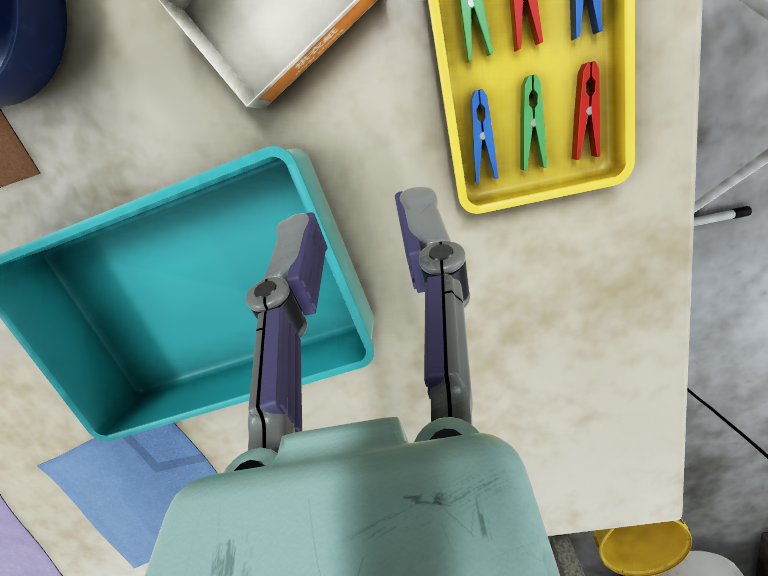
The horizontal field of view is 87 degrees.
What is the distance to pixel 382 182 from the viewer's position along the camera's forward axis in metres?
0.35

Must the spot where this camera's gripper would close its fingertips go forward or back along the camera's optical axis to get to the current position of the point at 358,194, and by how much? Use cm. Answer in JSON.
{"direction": "forward", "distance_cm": 22.9}

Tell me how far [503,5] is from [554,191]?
0.470ft

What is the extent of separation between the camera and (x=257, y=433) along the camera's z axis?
3.16 inches

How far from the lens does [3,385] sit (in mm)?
452

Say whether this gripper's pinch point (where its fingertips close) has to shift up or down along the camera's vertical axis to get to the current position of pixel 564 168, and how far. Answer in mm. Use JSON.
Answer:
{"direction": "up", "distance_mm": 88}

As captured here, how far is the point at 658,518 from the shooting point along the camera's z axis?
1.593ft

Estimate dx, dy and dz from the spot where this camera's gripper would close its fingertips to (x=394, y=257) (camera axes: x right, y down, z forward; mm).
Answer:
(18, -15, 249)

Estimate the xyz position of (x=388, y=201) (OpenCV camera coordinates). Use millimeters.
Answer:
(4, -77, 359)

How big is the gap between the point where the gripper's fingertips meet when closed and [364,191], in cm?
23.9

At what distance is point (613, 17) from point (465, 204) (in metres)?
0.17

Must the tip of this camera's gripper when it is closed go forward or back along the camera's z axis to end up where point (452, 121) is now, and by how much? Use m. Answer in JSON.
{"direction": "forward", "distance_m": 0.181}

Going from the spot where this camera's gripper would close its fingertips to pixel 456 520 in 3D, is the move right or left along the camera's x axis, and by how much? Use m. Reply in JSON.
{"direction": "right", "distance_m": 0.017}

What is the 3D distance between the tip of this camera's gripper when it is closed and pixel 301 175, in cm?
17.9

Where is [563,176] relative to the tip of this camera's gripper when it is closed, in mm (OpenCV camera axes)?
(160, -81, 213)

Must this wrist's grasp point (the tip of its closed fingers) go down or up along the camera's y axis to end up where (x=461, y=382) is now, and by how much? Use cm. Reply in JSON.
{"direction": "down", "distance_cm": 3.1}

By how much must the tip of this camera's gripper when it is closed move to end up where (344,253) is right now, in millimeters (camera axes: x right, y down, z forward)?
(-27, -17, 229)

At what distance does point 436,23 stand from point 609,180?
179 mm

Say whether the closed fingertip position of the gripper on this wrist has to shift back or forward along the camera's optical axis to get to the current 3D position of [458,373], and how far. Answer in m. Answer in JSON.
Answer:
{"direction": "back", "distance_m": 0.052}

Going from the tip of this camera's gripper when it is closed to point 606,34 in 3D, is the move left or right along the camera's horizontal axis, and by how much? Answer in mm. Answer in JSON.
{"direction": "right", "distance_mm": 175}
